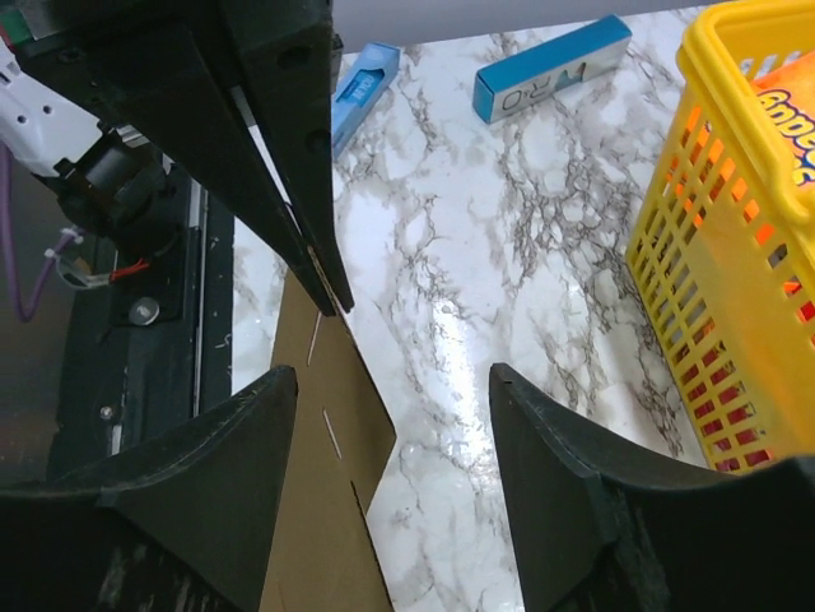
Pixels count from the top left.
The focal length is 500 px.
**Question:** Bucketing x into two bins where bin 0 is the left half, which does the part of the basket located at (720,255) fall in, column 0 or column 1?
**Answer:** column 1

**Question:** Should a planner that only sees the left half of the picture be able to grasp the basket located at (720,255)?
**Answer:** no

